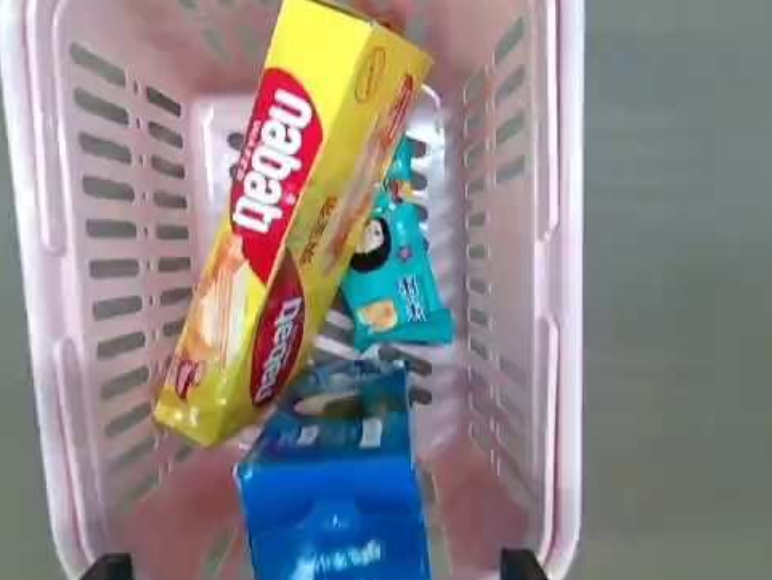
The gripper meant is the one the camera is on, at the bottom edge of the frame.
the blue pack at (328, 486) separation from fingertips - 0.046 m
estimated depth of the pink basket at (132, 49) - 0.276 m
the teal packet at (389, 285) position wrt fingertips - 0.025 m to the right; 0.061 m up; 0.185 m forward
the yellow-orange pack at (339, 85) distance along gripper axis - 0.093 m
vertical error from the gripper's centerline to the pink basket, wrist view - 0.168 m up
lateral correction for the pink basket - 0.092 m to the left
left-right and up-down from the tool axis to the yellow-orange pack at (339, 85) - 0.002 m to the right; 0.139 m up
